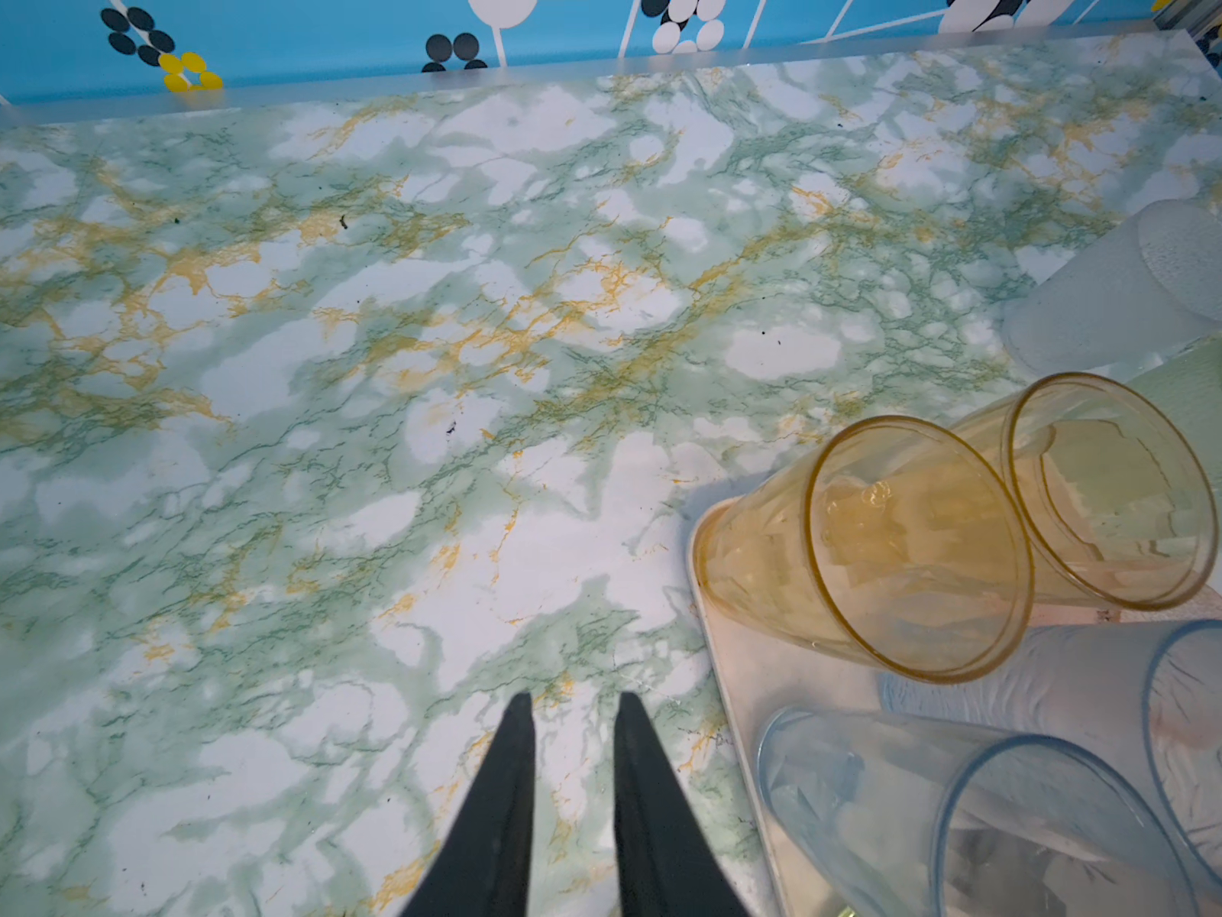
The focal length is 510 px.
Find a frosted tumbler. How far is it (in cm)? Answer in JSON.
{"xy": [1163, 281], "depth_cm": 28.5}
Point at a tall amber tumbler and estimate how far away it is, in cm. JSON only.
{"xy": [1123, 463], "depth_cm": 21.2}
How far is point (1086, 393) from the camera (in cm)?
20.2
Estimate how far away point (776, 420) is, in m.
0.34
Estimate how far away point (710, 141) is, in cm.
40.6
